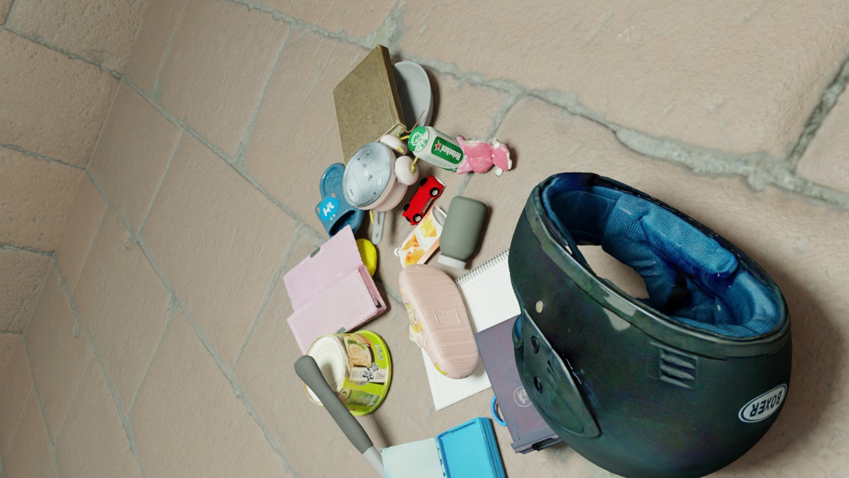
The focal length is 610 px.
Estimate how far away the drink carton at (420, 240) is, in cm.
103.3
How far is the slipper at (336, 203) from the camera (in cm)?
118.9
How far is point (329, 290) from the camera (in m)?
1.108
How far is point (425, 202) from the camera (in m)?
1.042
